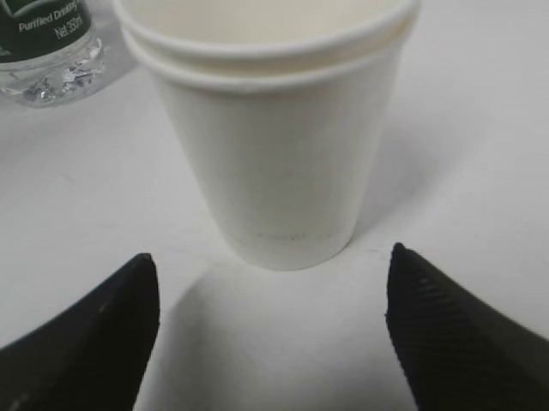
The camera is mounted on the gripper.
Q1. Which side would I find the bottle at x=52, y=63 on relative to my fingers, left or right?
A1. Left.

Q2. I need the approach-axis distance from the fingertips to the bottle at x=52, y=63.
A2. 12.6 cm.

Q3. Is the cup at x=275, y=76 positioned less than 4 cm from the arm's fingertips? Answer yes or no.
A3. No.

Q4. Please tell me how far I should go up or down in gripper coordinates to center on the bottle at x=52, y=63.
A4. Up 4.3 cm.

